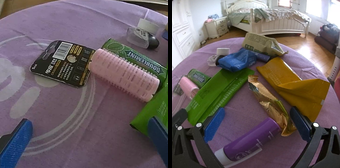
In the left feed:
What's the range from the camera to point (58, 101)?
[A] 133 mm
[B] 630 mm
[C] 289 mm
-> [A] 133 mm
Along the viewing direction, how far away is the purple tablecloth at (51, 157)?
[A] 103 mm
[B] 220 mm
[C] 151 mm
-> [A] 103 mm
What's the length of the vector from point (131, 71) to point (112, 163)?
[A] 84 mm
[B] 123 mm
-> [A] 84 mm
More than 90 mm between the camera and point (130, 79)?
[A] No
[B] Yes
-> [B] Yes
Work out how far point (65, 47) is from the camera's viewpoint.
[A] 256 mm
[B] 168 mm
[C] 110 mm
[D] 391 mm
-> [B] 168 mm
Say how far point (37, 121) is from the purple tablecloth at (51, 157).
[A] 34 mm
[B] 57 mm
[C] 96 mm
-> [A] 34 mm
What's the straight distance from point (58, 101) over to point (94, 147)?
[A] 32 mm
[B] 20 mm
[C] 12 mm
[D] 53 mm
-> [D] 53 mm
What distance separates point (65, 47) from point (130, 79)?
[A] 254 mm
[B] 123 mm
[C] 86 mm
[D] 177 mm
-> [C] 86 mm
